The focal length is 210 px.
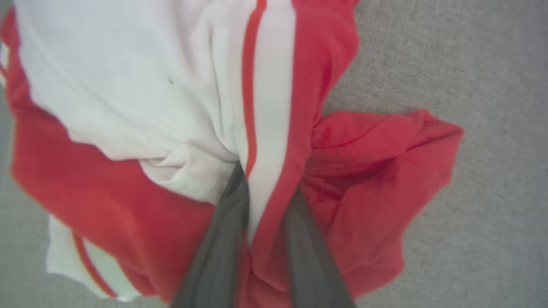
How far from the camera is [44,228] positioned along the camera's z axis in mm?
116

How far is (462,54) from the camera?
3.70 inches

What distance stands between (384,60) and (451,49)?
0.033 metres

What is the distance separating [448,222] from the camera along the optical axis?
0.339 feet

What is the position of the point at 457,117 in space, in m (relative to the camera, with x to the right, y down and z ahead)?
(0.089, -0.014, 0.097)

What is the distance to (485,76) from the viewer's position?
0.095 meters

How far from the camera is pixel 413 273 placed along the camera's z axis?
0.108m

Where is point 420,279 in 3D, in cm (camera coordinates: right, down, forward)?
(8.0, 7.2, 10.8)

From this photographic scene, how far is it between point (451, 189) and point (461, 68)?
59 millimetres

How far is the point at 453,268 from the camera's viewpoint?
107 mm

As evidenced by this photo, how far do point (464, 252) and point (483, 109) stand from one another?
7.5 cm

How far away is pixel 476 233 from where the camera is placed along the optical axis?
4.10 inches

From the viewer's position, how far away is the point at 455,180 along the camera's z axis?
0.330 feet

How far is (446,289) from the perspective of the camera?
109mm

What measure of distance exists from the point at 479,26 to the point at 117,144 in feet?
0.573

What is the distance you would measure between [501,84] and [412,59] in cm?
4.8

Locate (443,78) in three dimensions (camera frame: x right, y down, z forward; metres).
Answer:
(0.081, -0.033, 0.095)
